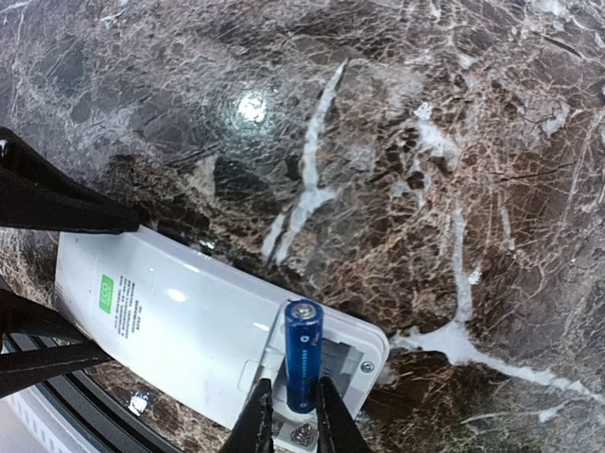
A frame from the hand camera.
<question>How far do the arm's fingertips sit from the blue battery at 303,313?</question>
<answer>1.3 inches</answer>
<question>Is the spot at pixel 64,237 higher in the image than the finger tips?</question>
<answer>yes</answer>
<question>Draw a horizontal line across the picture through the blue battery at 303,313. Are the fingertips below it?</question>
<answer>yes</answer>
